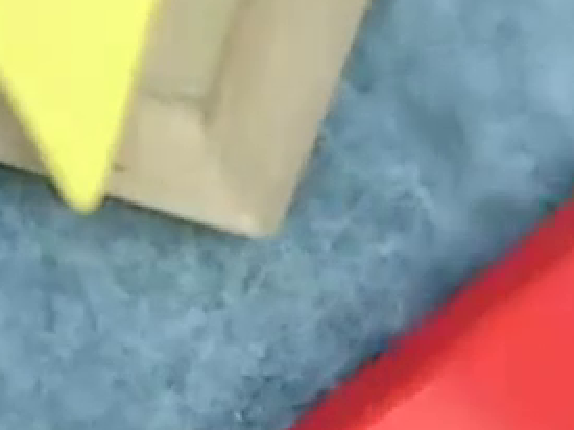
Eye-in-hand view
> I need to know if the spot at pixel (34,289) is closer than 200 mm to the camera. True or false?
true
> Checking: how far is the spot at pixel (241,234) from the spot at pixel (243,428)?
approx. 27 mm
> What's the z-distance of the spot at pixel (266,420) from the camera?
approx. 114 mm
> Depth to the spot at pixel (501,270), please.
approx. 100 mm
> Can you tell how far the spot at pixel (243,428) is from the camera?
approx. 114 mm
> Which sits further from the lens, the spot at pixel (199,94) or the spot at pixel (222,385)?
the spot at pixel (222,385)
